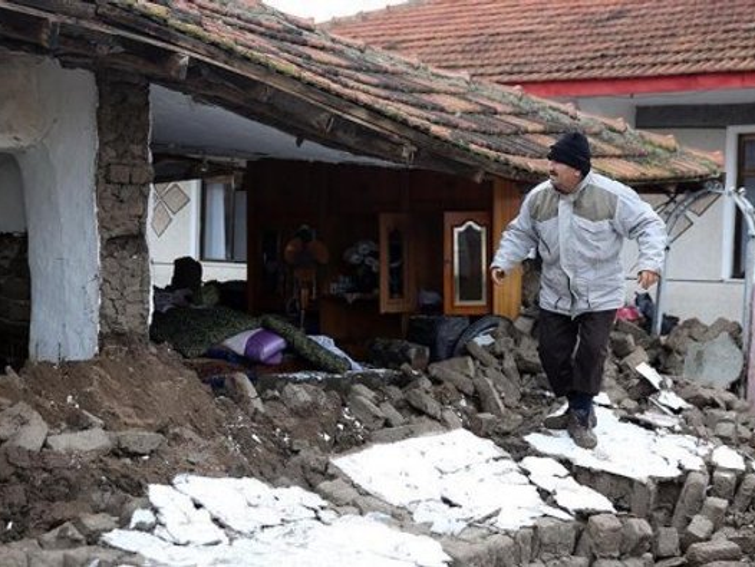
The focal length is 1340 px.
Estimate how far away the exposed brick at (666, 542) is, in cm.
726.6
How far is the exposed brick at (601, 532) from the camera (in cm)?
692.6
